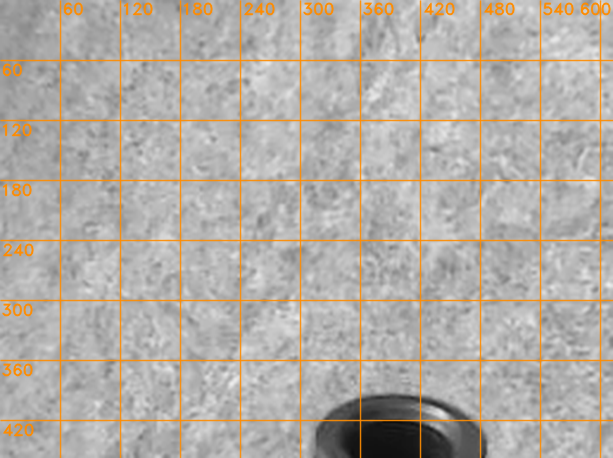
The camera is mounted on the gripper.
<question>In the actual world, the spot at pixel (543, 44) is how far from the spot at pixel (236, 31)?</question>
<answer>~60 millimeters.</answer>
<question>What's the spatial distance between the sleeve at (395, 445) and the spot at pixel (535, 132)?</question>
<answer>~82 millimeters.</answer>
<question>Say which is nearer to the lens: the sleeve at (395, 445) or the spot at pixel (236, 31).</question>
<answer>The sleeve at (395, 445).</answer>
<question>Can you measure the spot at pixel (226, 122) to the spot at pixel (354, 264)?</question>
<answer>~39 millimeters.</answer>
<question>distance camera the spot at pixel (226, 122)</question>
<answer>~207 millimeters.</answer>
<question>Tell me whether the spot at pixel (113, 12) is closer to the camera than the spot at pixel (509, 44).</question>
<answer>No.</answer>
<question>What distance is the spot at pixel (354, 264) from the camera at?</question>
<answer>~192 millimeters.</answer>
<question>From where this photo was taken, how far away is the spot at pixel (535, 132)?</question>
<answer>~181 millimeters.</answer>
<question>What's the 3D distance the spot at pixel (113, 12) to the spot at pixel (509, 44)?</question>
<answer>~82 millimeters.</answer>
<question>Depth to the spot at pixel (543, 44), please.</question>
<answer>~183 millimeters.</answer>
